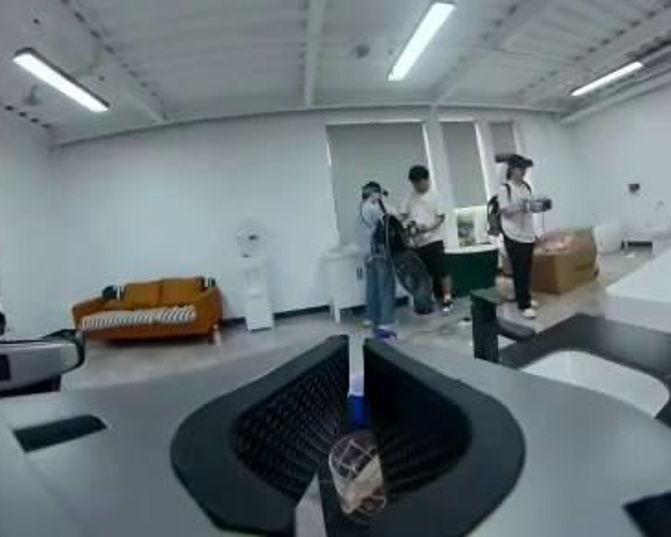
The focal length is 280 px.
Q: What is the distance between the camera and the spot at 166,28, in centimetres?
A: Its depth is about 153.8 cm.
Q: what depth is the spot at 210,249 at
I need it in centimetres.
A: Estimated at 335.4 cm.
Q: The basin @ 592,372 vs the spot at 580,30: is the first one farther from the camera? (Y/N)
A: N
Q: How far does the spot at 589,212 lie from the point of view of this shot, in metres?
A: Approximately 3.760 m.
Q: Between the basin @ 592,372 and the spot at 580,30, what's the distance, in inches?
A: About 138.5 in, straight-line.
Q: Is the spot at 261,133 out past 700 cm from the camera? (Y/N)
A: N
